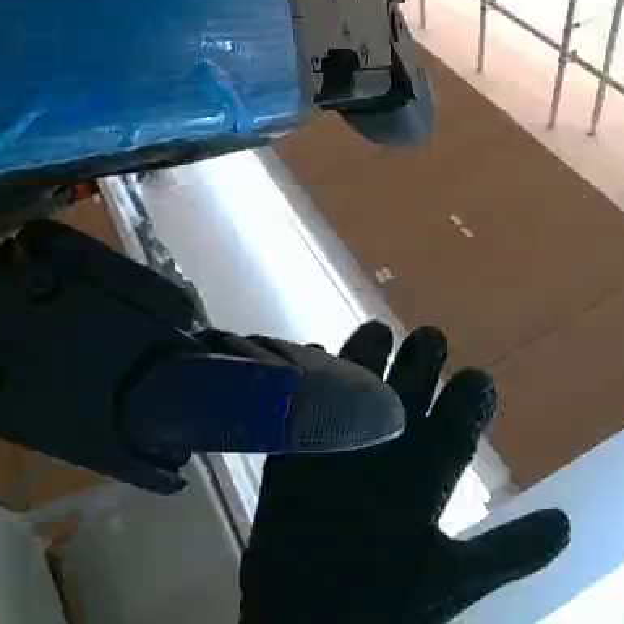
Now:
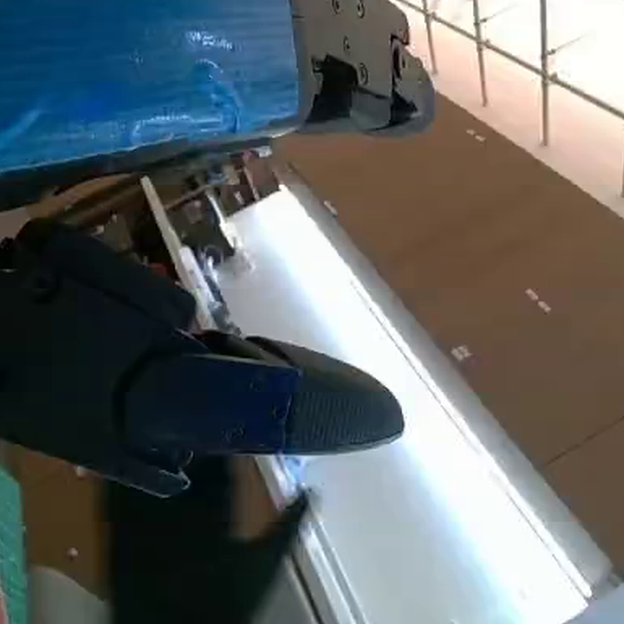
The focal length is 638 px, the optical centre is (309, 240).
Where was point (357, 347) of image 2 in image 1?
[282, 267]
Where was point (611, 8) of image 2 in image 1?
out of view
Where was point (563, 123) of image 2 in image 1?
[498, 51]
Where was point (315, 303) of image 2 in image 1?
[241, 222]
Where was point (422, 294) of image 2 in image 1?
[349, 216]
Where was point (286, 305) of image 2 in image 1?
[211, 223]
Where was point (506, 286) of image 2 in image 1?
[432, 211]
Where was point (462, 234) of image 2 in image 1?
[392, 157]
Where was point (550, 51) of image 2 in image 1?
out of view
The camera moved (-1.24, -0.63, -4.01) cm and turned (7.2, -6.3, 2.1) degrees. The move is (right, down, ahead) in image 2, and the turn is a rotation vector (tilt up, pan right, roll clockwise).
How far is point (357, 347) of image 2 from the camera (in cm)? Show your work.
Match in image 1: (282, 267)
Lens distortion: small
With the camera's turn undone = (282, 267) rotated by (-7.2, 6.3, -2.1) degrees = (355, 348)
Parallax in x = 355 - 357 = -2 px, too small to triangulate
Depth: about 248.3 cm
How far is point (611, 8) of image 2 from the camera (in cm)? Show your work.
Match in image 1: out of view, so can't triangulate
Depth: about 282.6 cm
